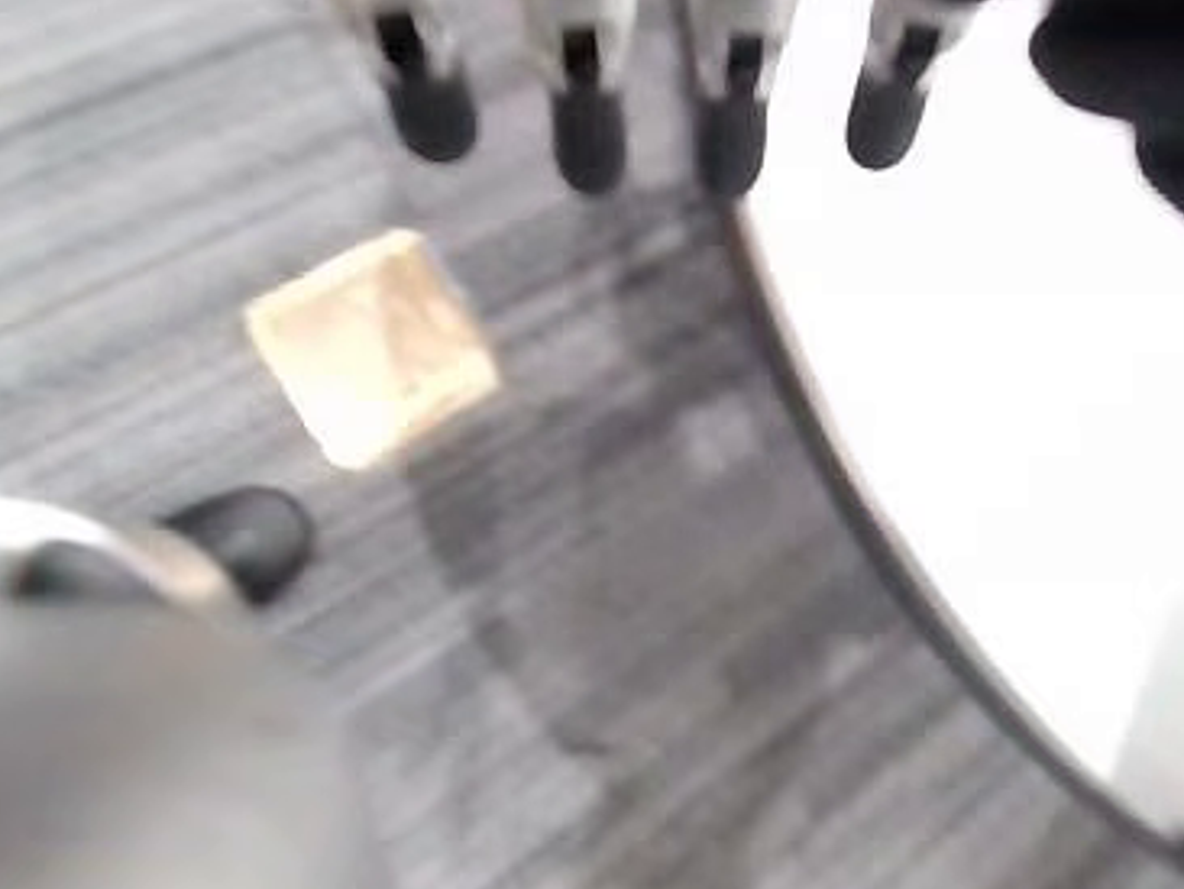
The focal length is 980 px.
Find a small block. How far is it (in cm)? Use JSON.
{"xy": [376, 347], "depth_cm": 57.9}
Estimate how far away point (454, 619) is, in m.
0.576
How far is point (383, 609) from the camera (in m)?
0.564
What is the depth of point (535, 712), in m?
0.583
